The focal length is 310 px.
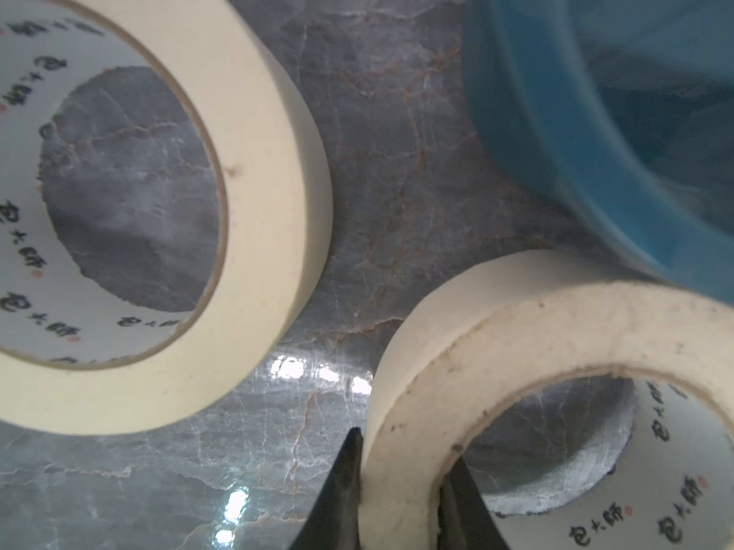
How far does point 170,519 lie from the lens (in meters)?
0.143

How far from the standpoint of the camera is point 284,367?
12.3 cm

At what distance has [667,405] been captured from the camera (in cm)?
8.4

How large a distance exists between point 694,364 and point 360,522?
0.085 meters

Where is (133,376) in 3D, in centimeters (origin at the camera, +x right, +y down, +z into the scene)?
(-6.0, 2.5, 8.7)

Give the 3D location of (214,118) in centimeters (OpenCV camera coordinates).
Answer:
(-3.4, -3.3, 7.2)

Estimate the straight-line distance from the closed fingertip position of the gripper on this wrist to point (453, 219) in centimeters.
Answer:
7.2

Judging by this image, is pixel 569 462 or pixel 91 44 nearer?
pixel 91 44

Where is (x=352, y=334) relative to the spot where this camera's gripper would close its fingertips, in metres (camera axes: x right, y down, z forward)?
(-0.015, -0.028, 0.023)

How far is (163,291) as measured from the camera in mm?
119

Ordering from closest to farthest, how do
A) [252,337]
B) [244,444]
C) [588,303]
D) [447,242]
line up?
1. [588,303]
2. [252,337]
3. [447,242]
4. [244,444]

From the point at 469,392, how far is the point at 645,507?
85 millimetres

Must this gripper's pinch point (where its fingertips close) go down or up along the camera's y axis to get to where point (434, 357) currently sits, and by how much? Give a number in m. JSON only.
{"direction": "up", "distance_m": 0.033}

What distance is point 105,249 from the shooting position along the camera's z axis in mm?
117

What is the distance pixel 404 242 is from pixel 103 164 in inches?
4.06

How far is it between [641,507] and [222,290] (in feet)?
0.468

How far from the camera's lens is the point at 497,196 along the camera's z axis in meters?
0.103

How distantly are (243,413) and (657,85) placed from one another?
0.604 feet

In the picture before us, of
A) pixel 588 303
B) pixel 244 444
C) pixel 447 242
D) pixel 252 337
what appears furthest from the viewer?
pixel 244 444

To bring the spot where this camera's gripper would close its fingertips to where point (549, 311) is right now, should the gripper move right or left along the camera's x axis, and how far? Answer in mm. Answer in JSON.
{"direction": "right", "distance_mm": 28}

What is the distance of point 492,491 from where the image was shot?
12.5 cm

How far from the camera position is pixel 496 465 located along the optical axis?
0.401 ft

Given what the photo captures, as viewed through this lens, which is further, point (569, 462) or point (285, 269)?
point (569, 462)

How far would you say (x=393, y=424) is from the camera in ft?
0.228

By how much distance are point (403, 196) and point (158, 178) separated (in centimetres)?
8.3

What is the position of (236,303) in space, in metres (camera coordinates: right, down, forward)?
(-0.032, 0.007, 0.081)

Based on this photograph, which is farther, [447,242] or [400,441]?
[447,242]
